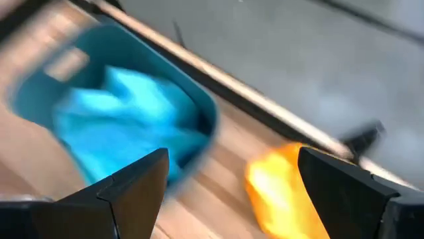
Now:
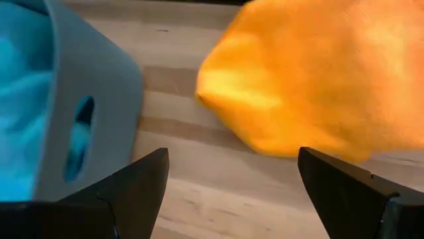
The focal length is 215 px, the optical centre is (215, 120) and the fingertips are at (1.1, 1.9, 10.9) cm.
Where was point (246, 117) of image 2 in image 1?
[267, 206]
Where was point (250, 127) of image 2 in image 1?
[266, 213]
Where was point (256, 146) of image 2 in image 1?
[264, 226]
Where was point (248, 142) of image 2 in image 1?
[260, 221]
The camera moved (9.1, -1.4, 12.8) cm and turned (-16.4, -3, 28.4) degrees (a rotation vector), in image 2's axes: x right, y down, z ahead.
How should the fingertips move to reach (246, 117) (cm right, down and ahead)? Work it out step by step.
Match in image 1: (267, 206)
Lens distortion: small
With the camera's turn undone = (267, 206) rotated by (16.4, 3, -28.4) degrees = (295, 108)
Parallax in x = 295 - 246 = 49 px
Pixels from centre = 295 - 215 = 80 px
Depth = (focal length × move right - pixels from centre × move ahead) / parallax = (215 × 9.1 - 80 × 12.8) / 49 = (1956.5 - 1024) / 49 = 932.5 / 49 = 19.0 cm
Right of the camera = (x - centre x) × depth / focal length = (246 - 215) × 19.0 / 215 = 2.7 cm
Down from the camera = (y - centre y) × depth / focal length = (117 - 120) × 19.0 / 215 = -0.3 cm
Offset = (right, down, depth) - fingertips = (2.7, -0.3, 19.0) - (1.1, 1.9, 10.9) = (1.6, -2.2, 8.1) cm
Between the fingers? no
